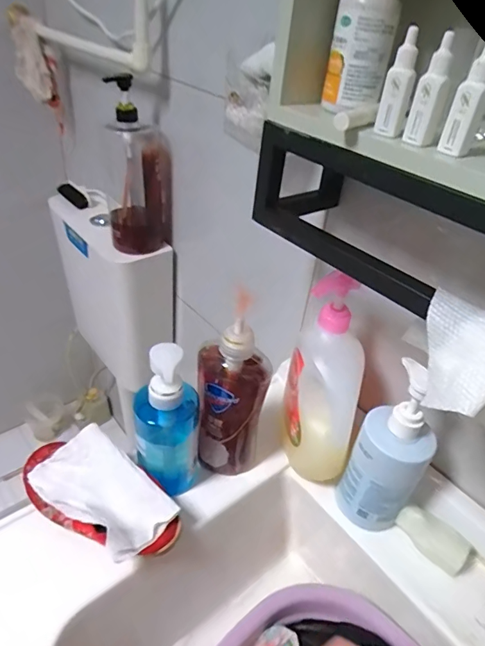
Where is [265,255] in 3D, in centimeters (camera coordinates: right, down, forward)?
(4.9, -14.5, 94.8)

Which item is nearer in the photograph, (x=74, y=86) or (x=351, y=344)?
(x=351, y=344)

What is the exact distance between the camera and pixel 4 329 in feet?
4.458

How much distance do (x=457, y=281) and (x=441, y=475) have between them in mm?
325

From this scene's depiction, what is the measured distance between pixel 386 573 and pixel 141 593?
0.265m

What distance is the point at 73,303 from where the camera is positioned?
1.330m

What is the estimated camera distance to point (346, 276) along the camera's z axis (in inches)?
18.13

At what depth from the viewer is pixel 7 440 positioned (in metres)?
1.483

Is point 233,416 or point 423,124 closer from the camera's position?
point 423,124

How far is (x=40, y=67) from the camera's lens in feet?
2.869

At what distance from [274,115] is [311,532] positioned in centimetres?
47.7

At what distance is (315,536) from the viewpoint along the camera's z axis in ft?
1.821

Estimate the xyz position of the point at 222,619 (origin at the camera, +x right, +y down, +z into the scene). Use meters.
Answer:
(-0.023, 0.355, 0.529)

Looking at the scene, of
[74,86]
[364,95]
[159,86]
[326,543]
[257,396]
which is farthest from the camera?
[74,86]

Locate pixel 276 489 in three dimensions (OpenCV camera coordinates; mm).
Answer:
(43, 208, 551)

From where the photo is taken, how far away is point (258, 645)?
1.489 ft

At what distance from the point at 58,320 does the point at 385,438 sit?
117.7 centimetres

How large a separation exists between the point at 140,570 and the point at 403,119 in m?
0.470

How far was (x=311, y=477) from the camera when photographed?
0.539m

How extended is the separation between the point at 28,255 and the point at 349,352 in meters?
0.980

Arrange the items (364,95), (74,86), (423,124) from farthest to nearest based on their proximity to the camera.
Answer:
(74,86) > (364,95) > (423,124)

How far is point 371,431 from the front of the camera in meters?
0.461

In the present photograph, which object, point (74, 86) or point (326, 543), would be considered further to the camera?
point (74, 86)
